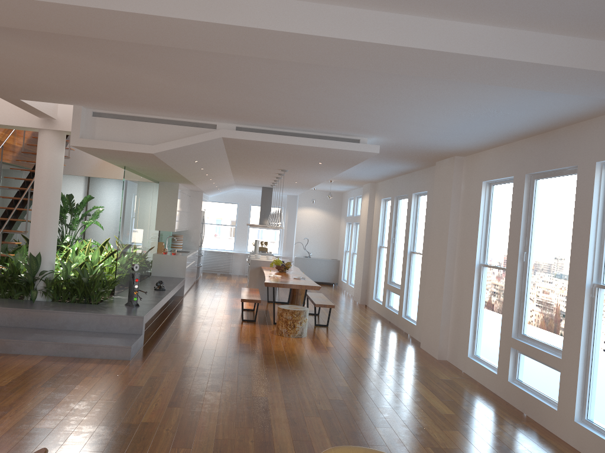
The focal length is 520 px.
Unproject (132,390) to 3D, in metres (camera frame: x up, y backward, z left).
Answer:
(-1.48, -4.71, 1.53)

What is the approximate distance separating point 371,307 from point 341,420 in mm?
6729

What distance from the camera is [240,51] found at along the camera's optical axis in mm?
3164

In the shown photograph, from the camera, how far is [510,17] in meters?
2.77

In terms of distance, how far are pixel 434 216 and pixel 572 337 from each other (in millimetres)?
3295

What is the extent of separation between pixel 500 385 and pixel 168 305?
5883 mm

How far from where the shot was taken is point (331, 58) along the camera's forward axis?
315cm

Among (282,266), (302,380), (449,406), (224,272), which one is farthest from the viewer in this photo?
(224,272)

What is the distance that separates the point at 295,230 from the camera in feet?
51.2

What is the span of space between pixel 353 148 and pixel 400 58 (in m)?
2.97

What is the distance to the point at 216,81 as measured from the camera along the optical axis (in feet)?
13.8

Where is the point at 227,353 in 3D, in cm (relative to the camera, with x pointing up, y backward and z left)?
(-153, -634, 91)

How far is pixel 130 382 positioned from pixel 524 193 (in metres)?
4.31

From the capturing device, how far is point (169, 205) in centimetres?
1053

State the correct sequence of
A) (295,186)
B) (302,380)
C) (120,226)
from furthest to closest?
(295,186) > (120,226) > (302,380)

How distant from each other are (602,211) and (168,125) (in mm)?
4405

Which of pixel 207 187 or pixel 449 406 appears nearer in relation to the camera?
pixel 449 406

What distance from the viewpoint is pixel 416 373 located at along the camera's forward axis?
6129mm

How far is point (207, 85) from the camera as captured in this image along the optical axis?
14.3 ft

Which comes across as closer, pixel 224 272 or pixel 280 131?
pixel 280 131

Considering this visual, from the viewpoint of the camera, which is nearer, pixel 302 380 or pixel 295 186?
pixel 302 380

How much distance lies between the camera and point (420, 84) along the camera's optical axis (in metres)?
3.80

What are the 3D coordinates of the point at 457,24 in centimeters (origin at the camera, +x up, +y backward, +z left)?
(111, -288, -85)
